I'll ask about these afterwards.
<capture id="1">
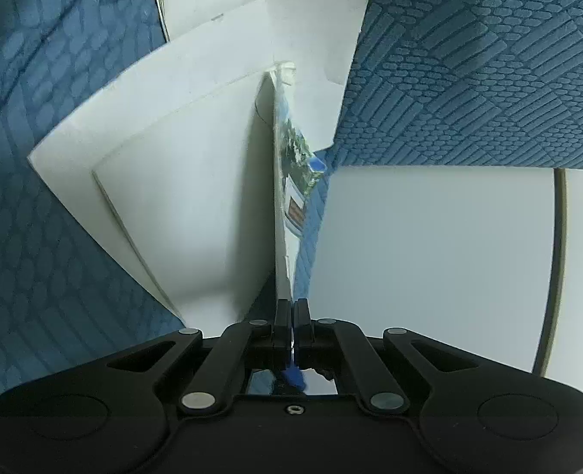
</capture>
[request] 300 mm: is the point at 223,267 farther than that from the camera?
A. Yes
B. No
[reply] B.
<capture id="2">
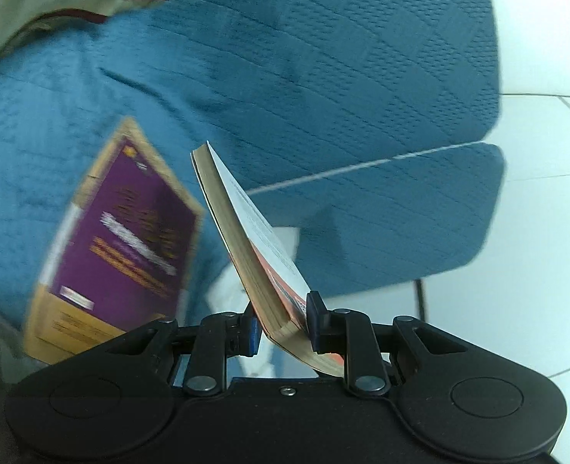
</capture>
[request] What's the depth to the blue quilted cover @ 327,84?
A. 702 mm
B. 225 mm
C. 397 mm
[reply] C.
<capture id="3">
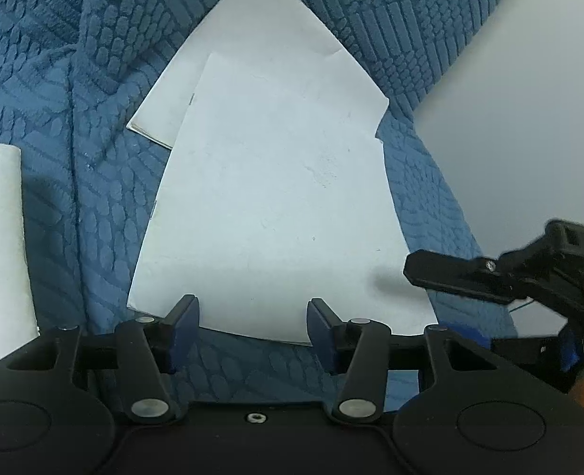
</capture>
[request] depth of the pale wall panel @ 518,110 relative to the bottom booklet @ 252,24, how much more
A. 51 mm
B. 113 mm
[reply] B.
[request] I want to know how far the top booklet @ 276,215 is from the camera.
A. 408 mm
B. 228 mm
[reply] B.
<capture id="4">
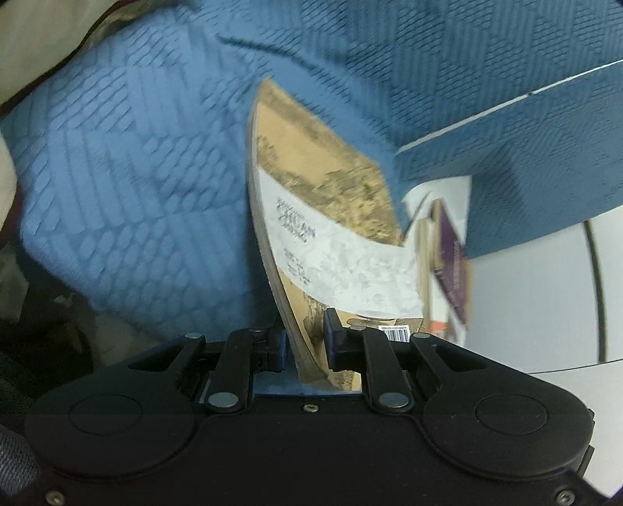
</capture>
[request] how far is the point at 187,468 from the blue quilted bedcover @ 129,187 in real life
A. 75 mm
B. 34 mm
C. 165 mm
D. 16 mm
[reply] C.
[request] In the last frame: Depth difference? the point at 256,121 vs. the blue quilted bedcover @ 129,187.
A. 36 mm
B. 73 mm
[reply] B.
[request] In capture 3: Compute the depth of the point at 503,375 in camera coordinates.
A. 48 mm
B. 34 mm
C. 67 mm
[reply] C.
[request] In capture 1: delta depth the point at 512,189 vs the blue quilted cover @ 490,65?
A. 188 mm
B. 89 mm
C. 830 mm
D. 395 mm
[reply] A.
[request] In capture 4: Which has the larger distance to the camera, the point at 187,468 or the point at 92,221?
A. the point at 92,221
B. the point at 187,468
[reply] A.
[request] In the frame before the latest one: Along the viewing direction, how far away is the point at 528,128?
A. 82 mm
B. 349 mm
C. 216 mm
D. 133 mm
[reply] B.
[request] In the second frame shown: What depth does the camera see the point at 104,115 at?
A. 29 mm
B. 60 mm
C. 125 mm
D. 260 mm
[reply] D.
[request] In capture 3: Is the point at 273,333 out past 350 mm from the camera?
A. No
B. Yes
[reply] A.
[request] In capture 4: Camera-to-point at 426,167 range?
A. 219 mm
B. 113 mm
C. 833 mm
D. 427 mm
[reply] D.
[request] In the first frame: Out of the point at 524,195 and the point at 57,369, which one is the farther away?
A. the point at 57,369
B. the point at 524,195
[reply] B.
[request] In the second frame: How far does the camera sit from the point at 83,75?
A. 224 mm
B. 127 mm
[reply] A.
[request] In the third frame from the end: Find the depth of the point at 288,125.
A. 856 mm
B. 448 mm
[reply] B.
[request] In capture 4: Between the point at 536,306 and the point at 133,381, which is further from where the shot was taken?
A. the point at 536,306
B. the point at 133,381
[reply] A.
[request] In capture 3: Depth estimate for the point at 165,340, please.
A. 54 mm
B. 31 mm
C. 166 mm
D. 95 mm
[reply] D.
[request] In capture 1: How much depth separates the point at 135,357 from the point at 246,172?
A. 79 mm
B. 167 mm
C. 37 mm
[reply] B.
